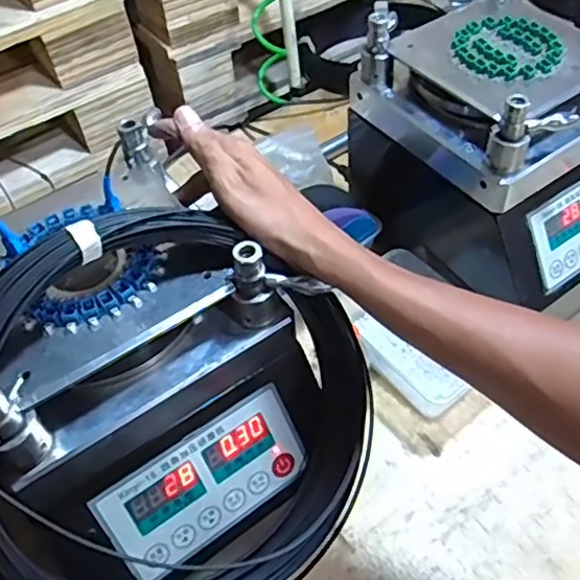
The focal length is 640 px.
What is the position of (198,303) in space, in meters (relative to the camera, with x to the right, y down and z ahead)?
(-0.061, 0.008, 0.436)

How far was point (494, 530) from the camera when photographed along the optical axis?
1.949ft

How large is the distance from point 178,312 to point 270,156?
354mm

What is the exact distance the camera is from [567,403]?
1.148ft

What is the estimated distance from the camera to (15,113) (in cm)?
92.1

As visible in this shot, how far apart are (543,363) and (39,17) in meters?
0.777

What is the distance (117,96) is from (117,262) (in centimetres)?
61.0

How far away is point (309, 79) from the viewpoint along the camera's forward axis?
106.3 cm

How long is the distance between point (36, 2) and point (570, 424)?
2.649 ft

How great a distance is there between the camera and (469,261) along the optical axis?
0.658 meters

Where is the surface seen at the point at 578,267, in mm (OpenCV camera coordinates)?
(294, -24, 628)

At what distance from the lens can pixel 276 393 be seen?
19.55 inches

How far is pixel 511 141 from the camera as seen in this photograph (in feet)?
1.738

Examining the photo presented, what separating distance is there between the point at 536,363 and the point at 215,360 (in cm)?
21.3

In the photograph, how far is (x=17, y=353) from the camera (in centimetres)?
41.3

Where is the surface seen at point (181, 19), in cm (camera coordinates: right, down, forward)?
(-15.9, -40.3, 94.1)

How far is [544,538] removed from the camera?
58.8cm
